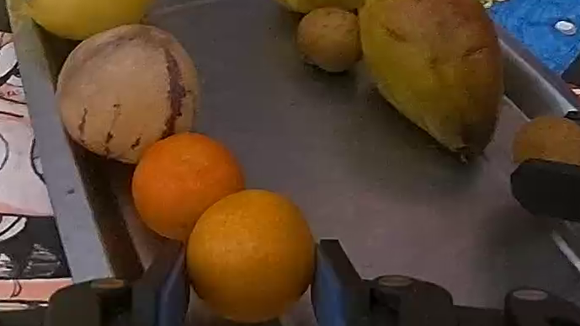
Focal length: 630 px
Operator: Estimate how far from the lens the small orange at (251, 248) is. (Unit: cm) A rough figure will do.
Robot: 14
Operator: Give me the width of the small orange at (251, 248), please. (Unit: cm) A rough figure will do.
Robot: 3
